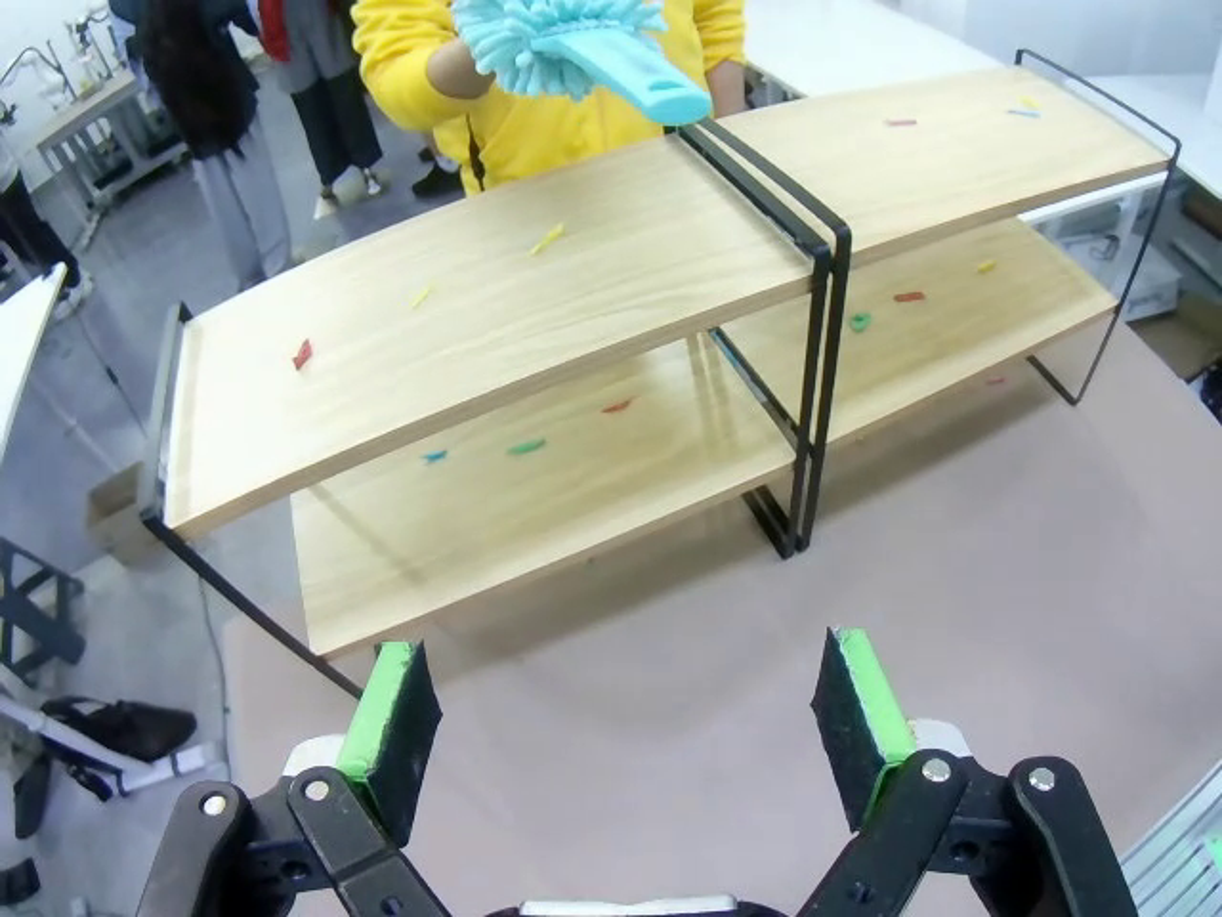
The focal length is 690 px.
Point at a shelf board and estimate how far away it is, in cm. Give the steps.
Location: (405, 535)
Edge pixels: (302, 579), (753, 399)
Apparent size = √((753 − 302)² + (579 − 399)²) = 486 px
Real size ≈ 39.0 cm
Distance = focal length × real size ÷ apparent size = 690 × 39.0 ÷ 486 = 55.4 cm
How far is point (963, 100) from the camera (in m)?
0.476
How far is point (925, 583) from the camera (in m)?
0.601
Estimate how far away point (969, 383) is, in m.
0.539
